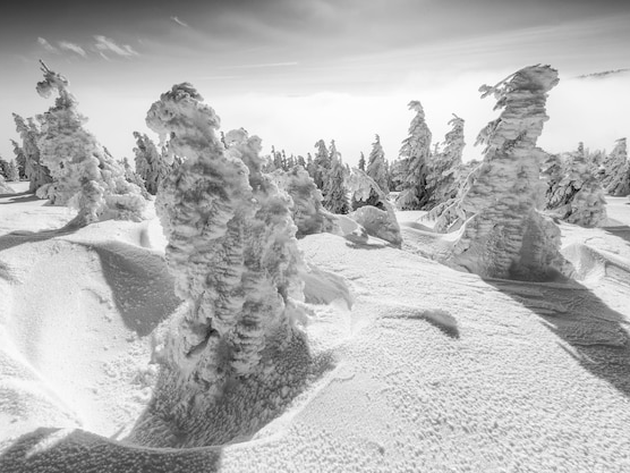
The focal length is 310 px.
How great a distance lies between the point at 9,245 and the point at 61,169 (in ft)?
28.4

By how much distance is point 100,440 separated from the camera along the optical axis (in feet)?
17.8

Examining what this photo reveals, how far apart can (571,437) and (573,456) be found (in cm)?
43

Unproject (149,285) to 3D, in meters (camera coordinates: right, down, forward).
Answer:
(-7.14, 2.09, 13.26)

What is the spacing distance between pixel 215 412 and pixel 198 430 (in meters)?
0.51

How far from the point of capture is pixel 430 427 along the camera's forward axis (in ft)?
18.7

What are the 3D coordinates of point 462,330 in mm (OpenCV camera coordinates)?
(4017, 2566, 8675)

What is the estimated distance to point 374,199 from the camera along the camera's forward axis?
36.0 meters

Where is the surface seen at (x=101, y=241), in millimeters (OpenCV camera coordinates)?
(-10291, 218, 14812)

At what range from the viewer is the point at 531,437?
223 inches

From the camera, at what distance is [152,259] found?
14162 millimetres

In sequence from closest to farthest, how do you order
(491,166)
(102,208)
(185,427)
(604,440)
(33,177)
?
1. (604,440)
2. (185,427)
3. (491,166)
4. (102,208)
5. (33,177)

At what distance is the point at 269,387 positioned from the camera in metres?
7.49

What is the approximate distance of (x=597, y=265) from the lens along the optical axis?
1505cm

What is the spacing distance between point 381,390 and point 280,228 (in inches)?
191

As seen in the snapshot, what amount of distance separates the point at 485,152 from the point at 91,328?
737 inches

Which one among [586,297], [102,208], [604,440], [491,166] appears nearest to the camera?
[604,440]

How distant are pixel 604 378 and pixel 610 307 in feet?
17.1

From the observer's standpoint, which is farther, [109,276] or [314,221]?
[314,221]

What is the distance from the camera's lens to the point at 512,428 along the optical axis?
19.0ft

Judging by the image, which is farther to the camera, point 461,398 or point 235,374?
point 235,374

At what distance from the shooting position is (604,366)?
786cm

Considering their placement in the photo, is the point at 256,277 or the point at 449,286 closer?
the point at 256,277
